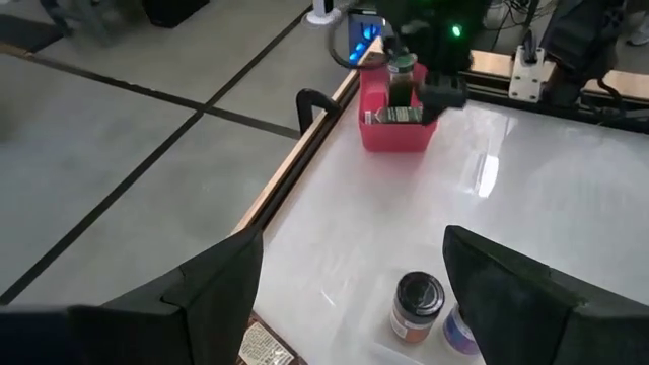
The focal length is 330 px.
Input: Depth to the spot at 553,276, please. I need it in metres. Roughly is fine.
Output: approximately 0.07 meters
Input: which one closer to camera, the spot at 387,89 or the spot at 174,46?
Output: the spot at 387,89
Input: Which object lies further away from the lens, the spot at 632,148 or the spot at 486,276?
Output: the spot at 632,148
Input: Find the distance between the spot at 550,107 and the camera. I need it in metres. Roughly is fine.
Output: approximately 0.59 meters
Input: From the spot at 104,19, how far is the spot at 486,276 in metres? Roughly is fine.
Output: approximately 4.06 meters
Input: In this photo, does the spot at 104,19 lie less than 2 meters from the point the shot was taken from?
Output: nope
